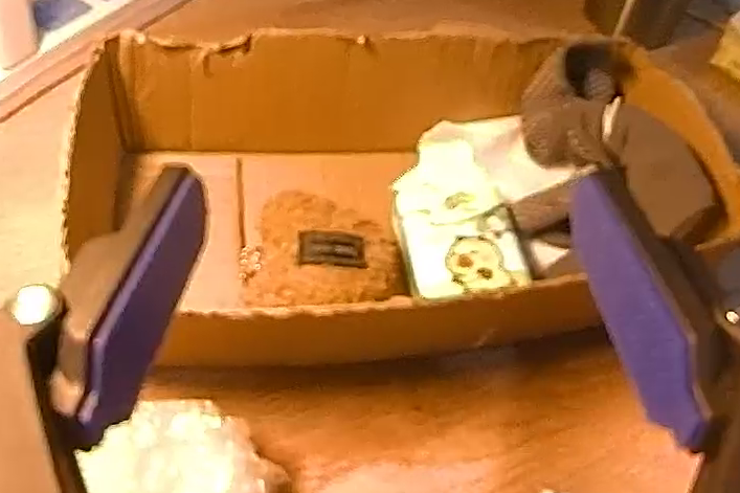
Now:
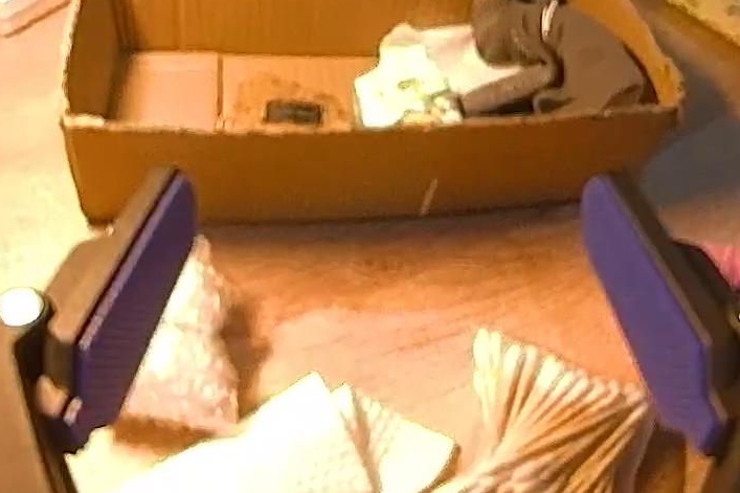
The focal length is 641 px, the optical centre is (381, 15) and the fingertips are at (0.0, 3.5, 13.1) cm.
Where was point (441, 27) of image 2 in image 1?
[486, 121]
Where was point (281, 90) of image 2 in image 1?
[313, 215]
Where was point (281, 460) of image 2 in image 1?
out of view
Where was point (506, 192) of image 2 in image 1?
[564, 321]
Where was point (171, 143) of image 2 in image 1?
[200, 326]
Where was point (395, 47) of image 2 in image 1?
[435, 144]
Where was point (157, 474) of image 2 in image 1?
out of view
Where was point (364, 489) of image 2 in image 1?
out of view
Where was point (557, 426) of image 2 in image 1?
out of view
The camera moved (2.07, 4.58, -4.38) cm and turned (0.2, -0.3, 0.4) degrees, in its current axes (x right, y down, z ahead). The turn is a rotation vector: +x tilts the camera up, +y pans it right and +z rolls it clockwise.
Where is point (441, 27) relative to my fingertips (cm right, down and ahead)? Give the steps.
In image 1: (486, 121)
Lens distortion: small
Corrected for the turn = (486, 121) rotated by (-0.2, 0.3, -0.4) degrees = (490, 123)
Parallax in y = 123 - 27 = 96 px
Pixels from centre = 123 - 15 = 108 px
Depth = (focal length · move down - pixels from centre · move ahead) / parallax = (641 · 4.58 - 108 · (-4.38)) / 96 = (2935.78 - (-473.04)) / 96 = 3408.82 / 96 = 35.5 cm
Right of the camera = (x - centre x) · depth / focal length = (441 - 381) · 35.5 / 641 = 3.3 cm
Down from the camera = (y - centre y) · depth / focal length = (27 - 15) · 35.5 / 641 = 0.7 cm
From the fingertips = (right, down, depth) - fingertips = (3.3, 0.7, 35.5) - (0.0, 3.5, 13.1) = (3.3, -2.8, 22.4) cm
Between the fingers? no
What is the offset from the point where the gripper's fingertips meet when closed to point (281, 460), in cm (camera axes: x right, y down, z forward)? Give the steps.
In image 1: out of view, so can't triangulate
Depth ≈ 15.8 cm
Right of the camera ≈ -3.0 cm
Down from the camera ≈ 13.4 cm
From the fingertips = (right, down, depth) - fingertips = (-3.0, 13.4, 15.8) - (0.0, 3.5, 13.1) = (-3.0, 9.9, 2.7) cm
Between the fingers? no
